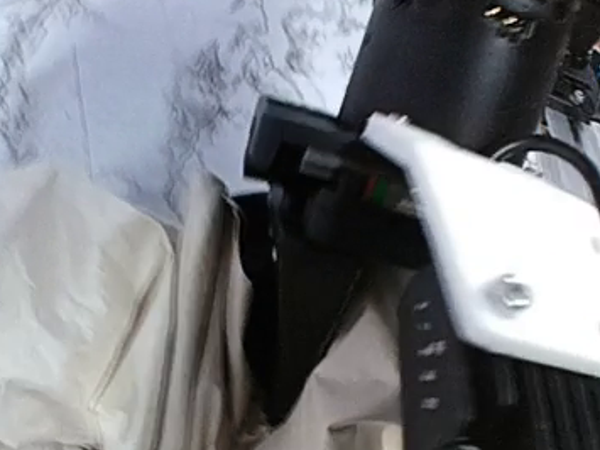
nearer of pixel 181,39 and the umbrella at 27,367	The umbrella at 27,367
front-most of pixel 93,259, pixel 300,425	Pixel 300,425
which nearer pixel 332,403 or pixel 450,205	Pixel 450,205
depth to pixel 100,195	19 centimeters
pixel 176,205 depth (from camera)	26 centimeters
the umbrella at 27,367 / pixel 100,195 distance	6 centimeters
